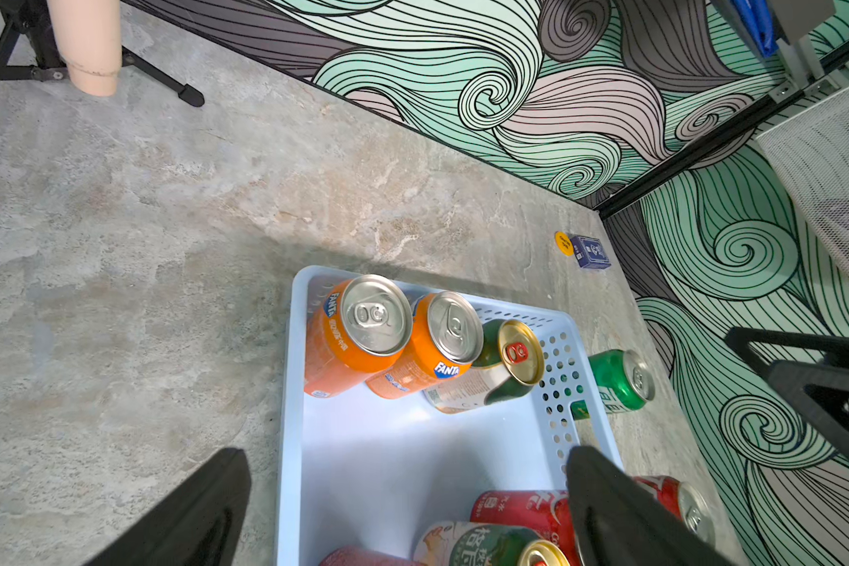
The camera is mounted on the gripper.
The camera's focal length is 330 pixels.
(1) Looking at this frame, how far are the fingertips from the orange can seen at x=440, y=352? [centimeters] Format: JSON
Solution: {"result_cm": 14.6}
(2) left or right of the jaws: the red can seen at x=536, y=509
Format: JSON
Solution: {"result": "right"}
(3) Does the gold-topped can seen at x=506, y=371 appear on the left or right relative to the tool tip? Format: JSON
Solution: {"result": "right"}
